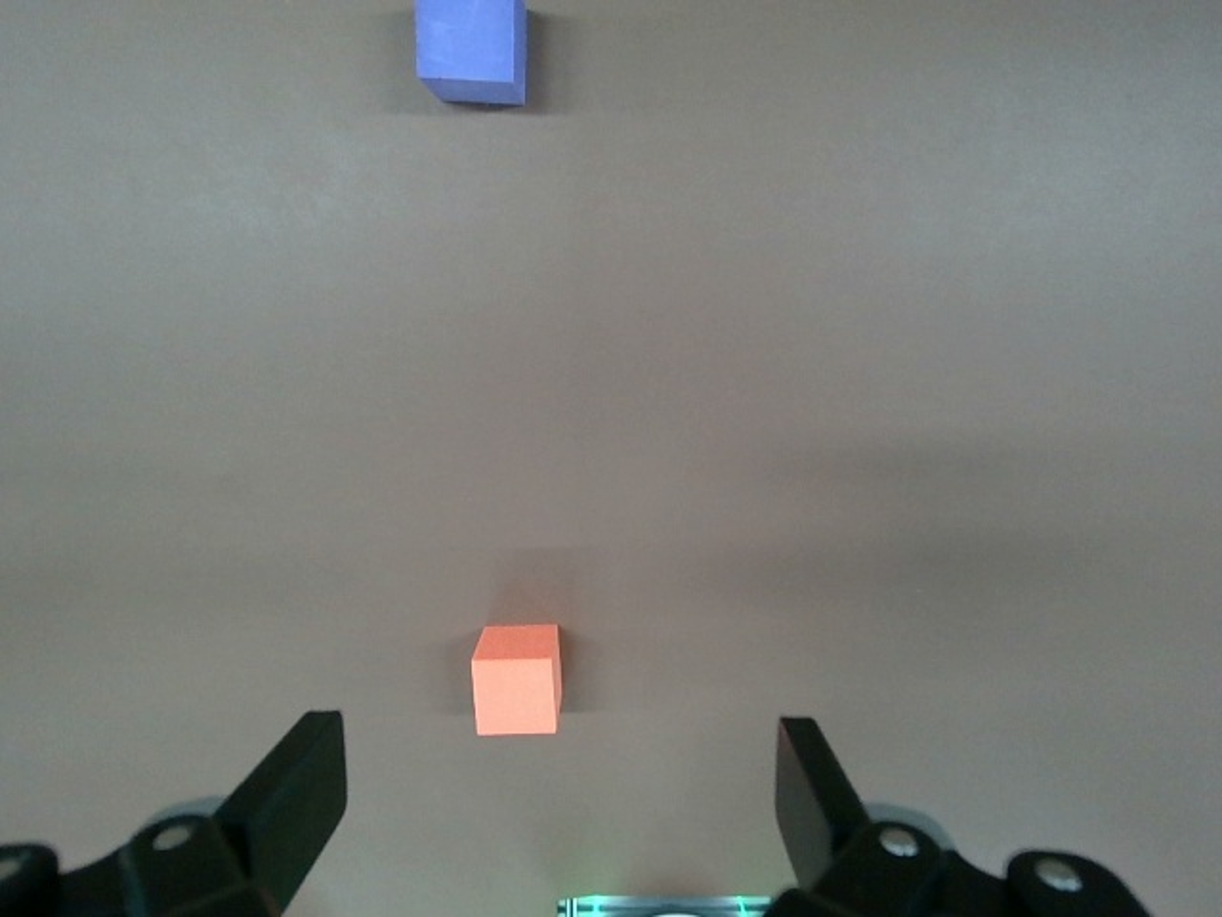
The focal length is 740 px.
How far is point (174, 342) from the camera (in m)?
0.542
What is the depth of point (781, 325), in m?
0.545
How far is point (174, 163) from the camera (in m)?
0.512
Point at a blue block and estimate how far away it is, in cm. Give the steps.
Location: (468, 39)
Edges: (417, 52), (526, 52)
Size in the image = 526 - 417 = 109 px
Actual size ≈ 6.6 cm
Depth = focal length × actual size / size in the image = 740 × 6.6 / 109 = 44.8 cm
